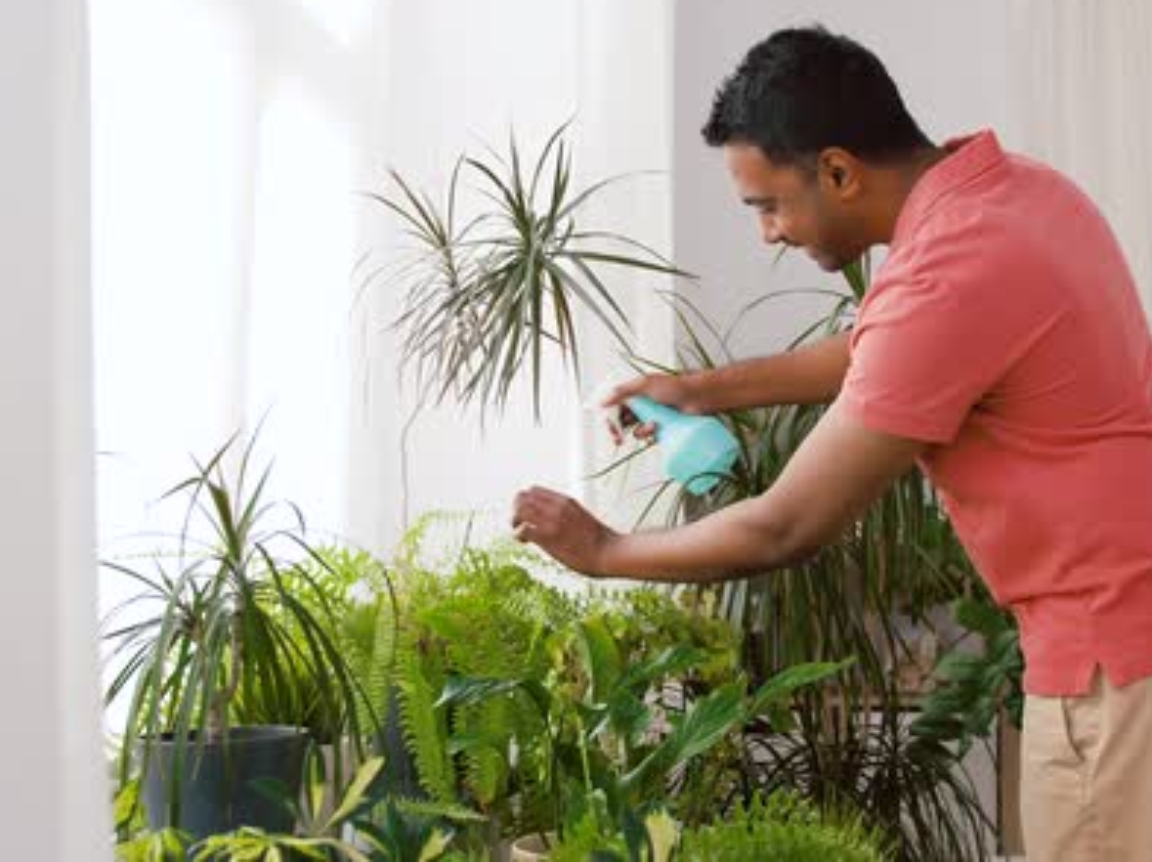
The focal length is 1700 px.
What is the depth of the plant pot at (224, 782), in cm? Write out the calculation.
Endpoints: (140, 788), (304, 774)
Real size ≈ 15.7 cm
Size in pixels = √((304 - 140)² + (788 - 774)²) = 165 px
Distance = focal length × real size / size in pixels = 1700 × 15.7 / 165 = 161.8 cm
